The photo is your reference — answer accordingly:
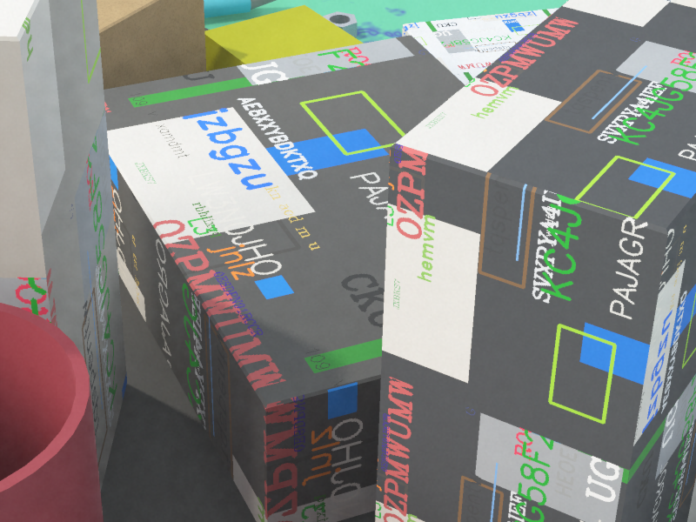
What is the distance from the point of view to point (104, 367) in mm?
471

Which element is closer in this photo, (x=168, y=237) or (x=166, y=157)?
(x=168, y=237)

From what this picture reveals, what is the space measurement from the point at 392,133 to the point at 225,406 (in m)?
0.141

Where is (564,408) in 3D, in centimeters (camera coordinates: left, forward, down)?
(-4.6, 32.1, 3.1)

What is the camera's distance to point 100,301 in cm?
46.0

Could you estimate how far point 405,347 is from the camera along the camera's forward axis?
337 mm

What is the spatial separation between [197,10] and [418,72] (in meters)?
0.108

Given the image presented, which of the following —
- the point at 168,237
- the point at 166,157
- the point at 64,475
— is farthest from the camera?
the point at 166,157

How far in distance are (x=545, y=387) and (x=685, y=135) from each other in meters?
0.061

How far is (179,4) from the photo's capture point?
0.631m

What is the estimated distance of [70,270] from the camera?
0.411 m

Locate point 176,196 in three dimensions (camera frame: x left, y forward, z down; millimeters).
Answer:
(59, 517, -22)

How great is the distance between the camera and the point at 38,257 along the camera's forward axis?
0.378m

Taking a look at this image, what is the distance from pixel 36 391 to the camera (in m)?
0.367

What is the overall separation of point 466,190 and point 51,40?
12.9cm

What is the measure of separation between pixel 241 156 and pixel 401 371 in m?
0.215

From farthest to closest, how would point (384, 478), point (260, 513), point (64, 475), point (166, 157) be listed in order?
point (166, 157), point (260, 513), point (384, 478), point (64, 475)

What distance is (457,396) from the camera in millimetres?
336

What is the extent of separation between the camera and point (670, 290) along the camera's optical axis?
11.85 inches

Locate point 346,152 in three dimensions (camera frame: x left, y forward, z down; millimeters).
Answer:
(0, 544, -39)

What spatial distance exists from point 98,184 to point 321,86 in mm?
158

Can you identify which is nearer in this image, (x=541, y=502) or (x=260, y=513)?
(x=541, y=502)

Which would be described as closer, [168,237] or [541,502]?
[541,502]
